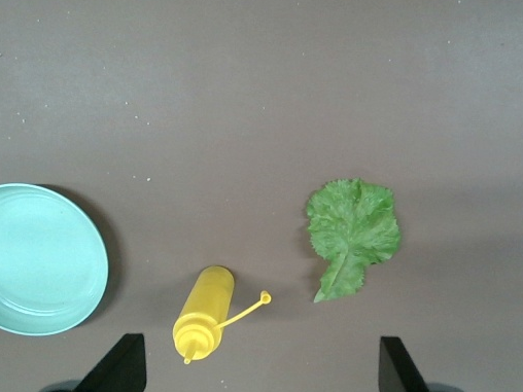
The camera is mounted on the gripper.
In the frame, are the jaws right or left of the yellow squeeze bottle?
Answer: Right
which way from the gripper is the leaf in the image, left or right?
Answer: Right
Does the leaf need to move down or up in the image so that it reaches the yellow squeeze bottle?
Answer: Down
